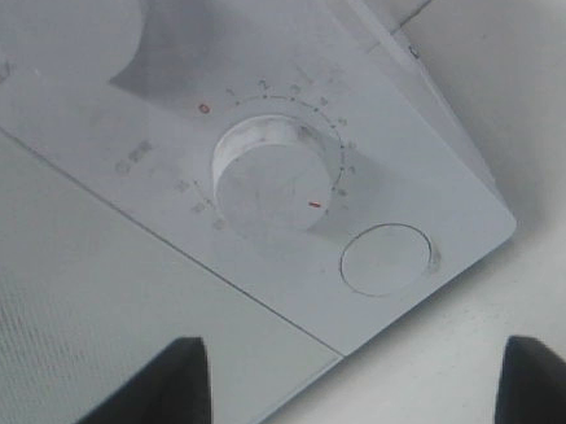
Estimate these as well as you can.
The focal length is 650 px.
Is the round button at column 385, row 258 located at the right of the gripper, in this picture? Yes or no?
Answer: Yes
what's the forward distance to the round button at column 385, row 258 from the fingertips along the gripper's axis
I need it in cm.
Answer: Around 12.0 cm
